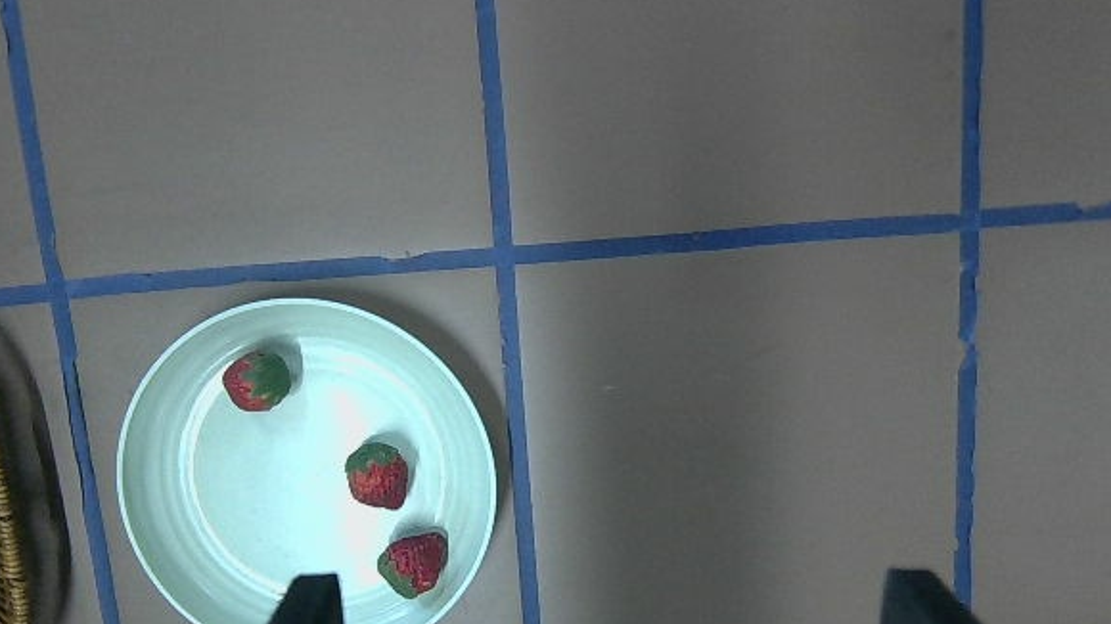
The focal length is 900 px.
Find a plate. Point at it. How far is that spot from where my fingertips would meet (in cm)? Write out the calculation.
Where the fingertips would meet: at (610, 598), depth ≈ 15.9 cm
Plate: at (207, 517), depth ≈ 48.4 cm
Ahead = object depth − fingertip depth = 48.4 − 15.9 = 32.5 cm
Right of the fingertips ≈ -19.4 cm
Down from the fingertips ≈ 3.5 cm
Total distance = √(ahead² + right² + down²) = √(32.5² + (-19.4)² + 3.5²) = 38.0 cm
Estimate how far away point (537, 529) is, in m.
0.489
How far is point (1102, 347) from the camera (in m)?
0.465
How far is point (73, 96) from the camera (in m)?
0.449
